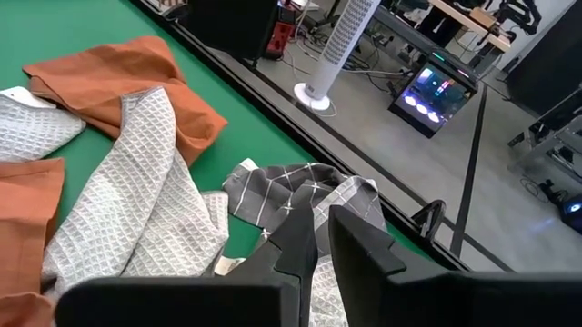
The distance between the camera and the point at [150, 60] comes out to 0.4 m.
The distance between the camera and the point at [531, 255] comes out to 2.0 m.
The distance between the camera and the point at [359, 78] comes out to 2.8 m.
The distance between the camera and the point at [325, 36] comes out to 3.0 m.
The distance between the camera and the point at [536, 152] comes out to 2.7 m.
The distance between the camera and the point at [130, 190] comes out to 0.3 m.
